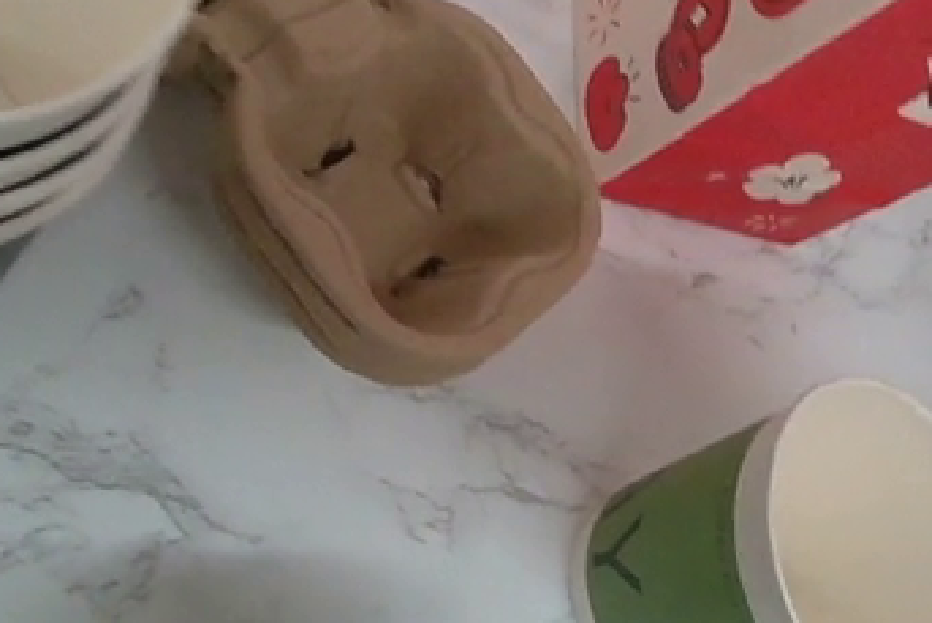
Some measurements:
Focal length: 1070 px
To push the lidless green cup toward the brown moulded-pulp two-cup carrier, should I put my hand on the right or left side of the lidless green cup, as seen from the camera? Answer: right
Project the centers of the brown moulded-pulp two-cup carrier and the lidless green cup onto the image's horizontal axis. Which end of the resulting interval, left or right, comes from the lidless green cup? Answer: right
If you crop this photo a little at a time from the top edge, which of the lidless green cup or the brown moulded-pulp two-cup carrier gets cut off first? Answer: the brown moulded-pulp two-cup carrier
